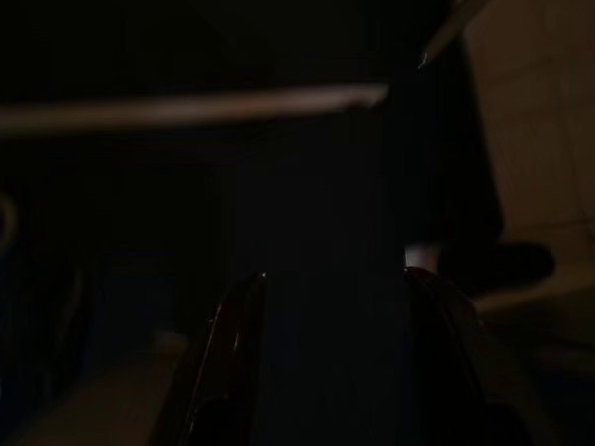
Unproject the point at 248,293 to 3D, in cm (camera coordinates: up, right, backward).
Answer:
(-1.7, -1.2, -9.5)

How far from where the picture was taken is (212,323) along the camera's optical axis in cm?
8.4

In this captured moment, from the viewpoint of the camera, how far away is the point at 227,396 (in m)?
0.069

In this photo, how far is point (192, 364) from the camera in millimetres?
74

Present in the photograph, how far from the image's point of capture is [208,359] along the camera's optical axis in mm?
74

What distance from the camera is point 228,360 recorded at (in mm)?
75

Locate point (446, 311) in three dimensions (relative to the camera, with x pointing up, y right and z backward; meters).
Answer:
(-0.018, 0.031, -0.083)

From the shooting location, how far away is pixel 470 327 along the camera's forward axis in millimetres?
77

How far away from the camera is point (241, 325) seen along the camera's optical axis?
8.3 cm

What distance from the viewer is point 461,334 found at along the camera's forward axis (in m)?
0.078

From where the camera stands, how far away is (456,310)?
0.083 meters
